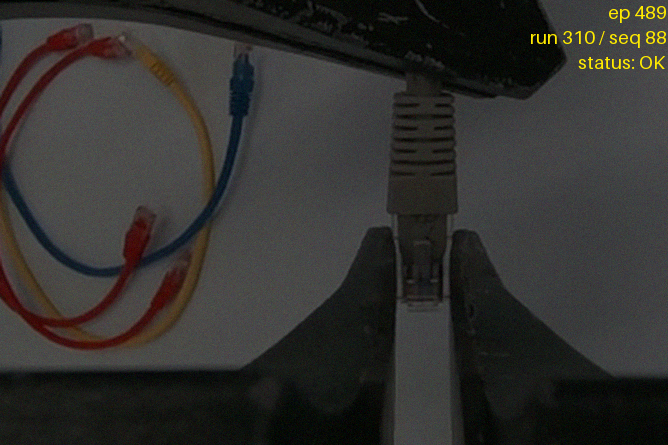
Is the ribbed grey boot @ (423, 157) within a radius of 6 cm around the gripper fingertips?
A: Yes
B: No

A

